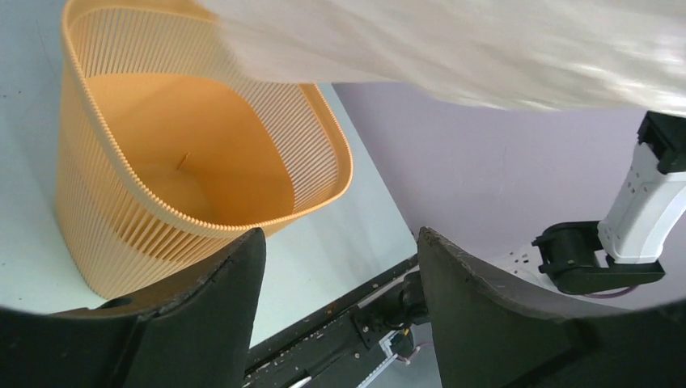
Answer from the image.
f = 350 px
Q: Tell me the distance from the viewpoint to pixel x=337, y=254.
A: 0.734 metres, roughly.
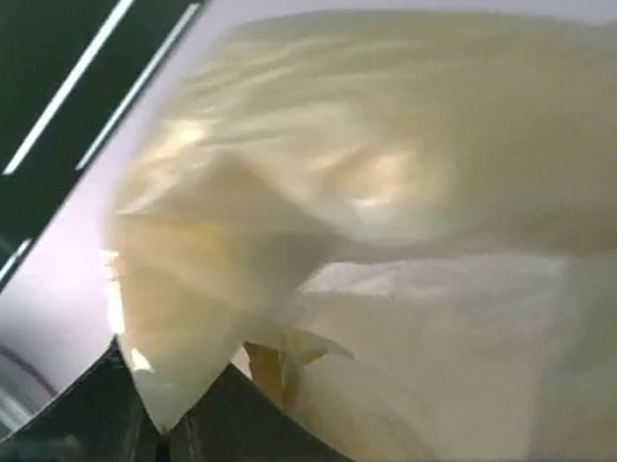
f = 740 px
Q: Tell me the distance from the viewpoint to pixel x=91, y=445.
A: 0.075 metres, roughly.
